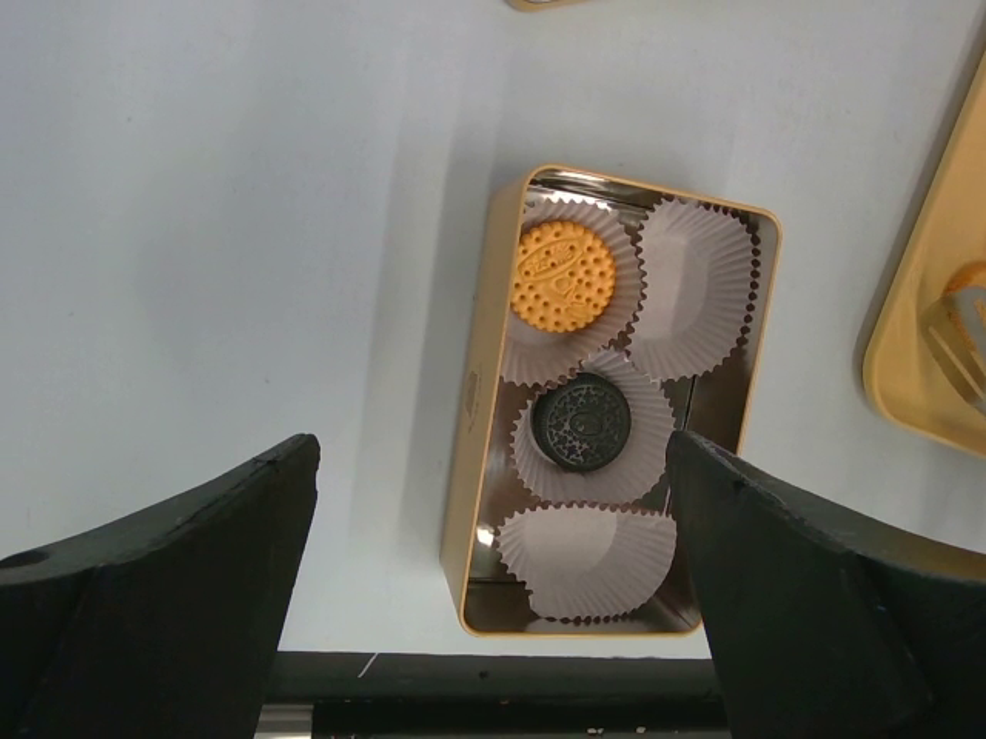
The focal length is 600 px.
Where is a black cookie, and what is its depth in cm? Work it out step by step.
Position in the image: (580, 419)
Endpoints: (541, 448), (626, 401)
Span in the image = sqrt((626 - 541)**2 + (448 - 401)**2) = 97 px
Real span ~ 4.4 cm
Depth = focal length * real span / span in the image = 600 * 4.4 / 97 = 27.2 cm
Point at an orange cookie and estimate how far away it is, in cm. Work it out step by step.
Position in the image: (566, 270)
Endpoints: (557, 331), (572, 224)
Span in the image = sqrt((572 - 557)**2 + (331 - 224)**2) = 108 px
Real span ~ 4.6 cm
Depth = focal length * real span / span in the image = 600 * 4.6 / 108 = 25.6 cm
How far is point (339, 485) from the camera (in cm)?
27.0
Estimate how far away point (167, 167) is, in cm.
23.3
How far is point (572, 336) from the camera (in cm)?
26.3
